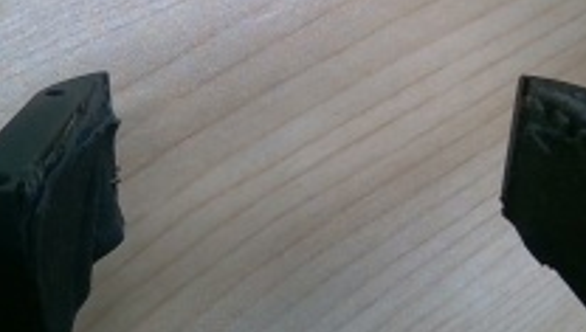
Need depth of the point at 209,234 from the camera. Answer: 12.3 centimeters
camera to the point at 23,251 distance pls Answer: 6.6 centimeters
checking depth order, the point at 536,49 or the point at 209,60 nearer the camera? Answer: The point at 209,60
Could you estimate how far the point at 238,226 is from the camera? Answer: 12.5 centimeters
